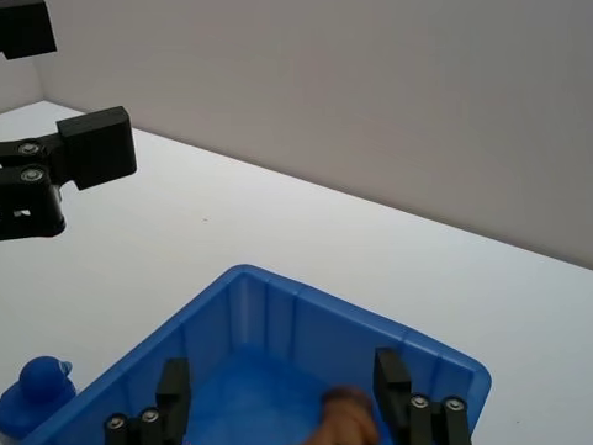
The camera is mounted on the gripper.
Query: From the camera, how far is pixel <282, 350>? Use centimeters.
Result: Approx. 35.1 cm
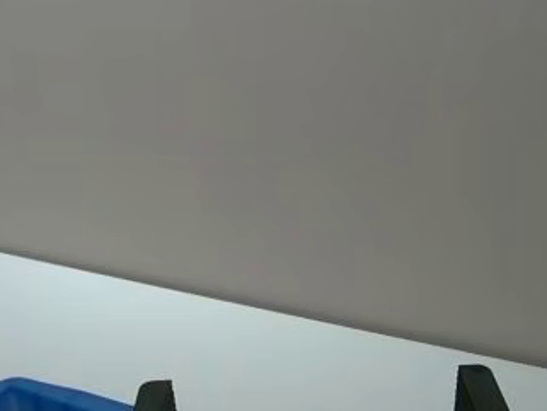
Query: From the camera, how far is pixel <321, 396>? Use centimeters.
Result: Approx. 53.1 cm
